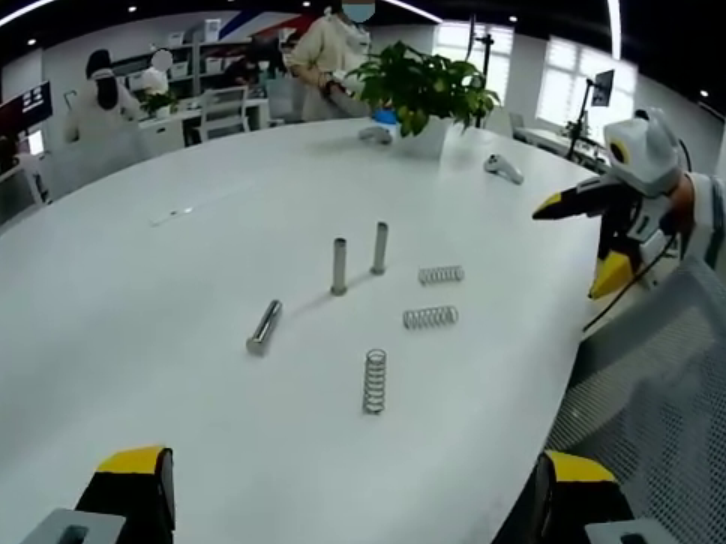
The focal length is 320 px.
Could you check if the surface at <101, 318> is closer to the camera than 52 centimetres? Yes
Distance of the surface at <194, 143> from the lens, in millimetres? 2583
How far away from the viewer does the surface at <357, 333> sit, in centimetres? 27.5
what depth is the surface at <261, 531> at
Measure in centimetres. 13.1
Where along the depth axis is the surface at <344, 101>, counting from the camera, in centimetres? 147.2
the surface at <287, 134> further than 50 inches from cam No
